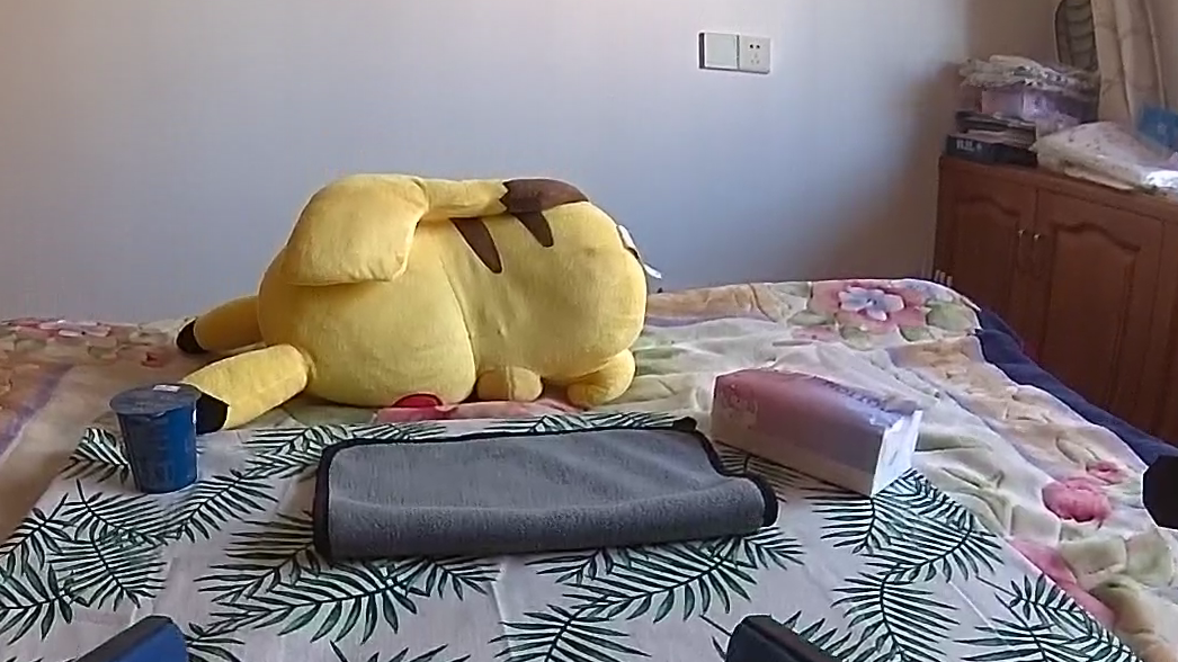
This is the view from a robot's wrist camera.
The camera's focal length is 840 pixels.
To drag a selection box from the center of the yellow plush toy at [456, 304] to the center of the blue cup at [158, 439] in top-origin pixel coordinates, would the y displacement be positive or negative? positive
If the yellow plush toy at [456, 304] and the tissue pack at [822, 428] were accidentally swapped, on which side of the tissue pack at [822, 428] would the yellow plush toy at [456, 304] then be, right or left? right
With only rightward moves allowed in the camera's view, which of the tissue pack at [822, 428] or the yellow plush toy at [456, 304] should be moved to close the gap between them? the yellow plush toy
If you crop this photo from the bottom edge upward, is the yellow plush toy at [456, 304] the last of the two to be cut away, compared with the tissue pack at [822, 428]? yes
